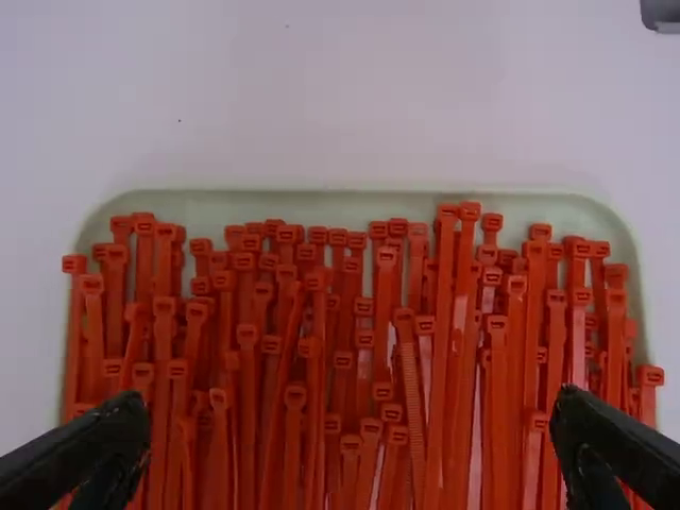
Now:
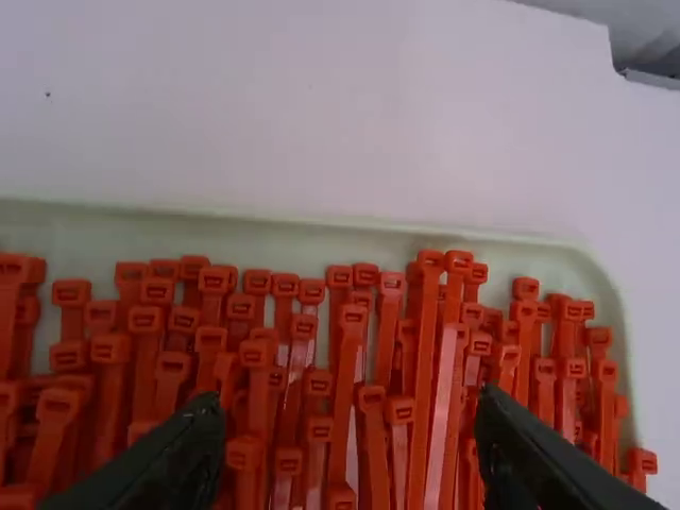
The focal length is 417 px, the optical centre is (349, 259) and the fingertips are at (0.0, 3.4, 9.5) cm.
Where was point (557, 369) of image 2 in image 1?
[567, 297]
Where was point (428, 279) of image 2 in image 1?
[445, 227]
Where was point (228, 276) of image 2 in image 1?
[296, 231]
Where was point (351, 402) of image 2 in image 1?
[388, 319]
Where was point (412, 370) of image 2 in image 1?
[435, 296]
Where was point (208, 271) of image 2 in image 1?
[282, 228]
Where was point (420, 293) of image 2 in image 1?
[439, 238]
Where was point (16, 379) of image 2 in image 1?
[174, 296]
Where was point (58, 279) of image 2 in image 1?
[193, 238]
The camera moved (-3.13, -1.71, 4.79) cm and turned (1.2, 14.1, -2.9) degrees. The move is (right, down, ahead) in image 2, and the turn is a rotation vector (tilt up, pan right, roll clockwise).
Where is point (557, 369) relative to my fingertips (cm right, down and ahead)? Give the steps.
Same point in image 1: (567, 297)
Lens distortion: small
With the camera's turn undone = (567, 297) rotated by (-1.2, -14.1, 2.9) degrees = (447, 310)
Disparity in x = 447 - 557 = -110 px
Pixels from centre = 447 - 349 = 98 px
Depth = (focal length * move right - pixels from centre * move ahead) / disparity = (417 * (-3.13) - 98 * 4.79) / (-110) = (-1305.21 - 469.42) / (-110) = -1774.63 / (-110) = 16.1 cm
Right of the camera = (x - centre x) * depth / focal length = (557 - 349) * 16.1 / 417 = 8.0 cm
Down from the camera = (y - centre y) * depth / focal length = (369 - 259) * 16.1 / 417 = 4.2 cm
From the fingertips = (right, down, depth) - fingertips = (8.0, 4.2, 16.1) - (0.0, 3.4, 9.5) = (8.0, 0.8, 6.6) cm
Between the fingers? no
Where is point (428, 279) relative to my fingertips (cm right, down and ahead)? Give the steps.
Same point in image 1: (445, 227)
Lens distortion: small
With the camera's turn undone = (445, 227) rotated by (-1.2, -14.1, 2.9) degrees = (342, 239)
Disparity in x = 342 - 428 = -86 px
Pixels from centre = 342 - 349 = -7 px
Depth = (focal length * move right - pixels from centre * move ahead) / disparity = (417 * (-3.13) - (-7) * 4.79) / (-86) = (-1305.21 - (-33.53)) / (-86) = -1271.68 / (-86) = 14.8 cm
Right of the camera = (x - centre x) * depth / focal length = (428 - 349) * 14.8 / 417 = 2.8 cm
Down from the camera = (y - centre y) * depth / focal length = (279 - 259) * 14.8 / 417 = 0.7 cm
From the fingertips = (right, down, depth) - fingertips = (2.8, 0.7, 14.8) - (0.0, 3.4, 9.5) = (2.8, -2.7, 5.3) cm
Between the fingers? no
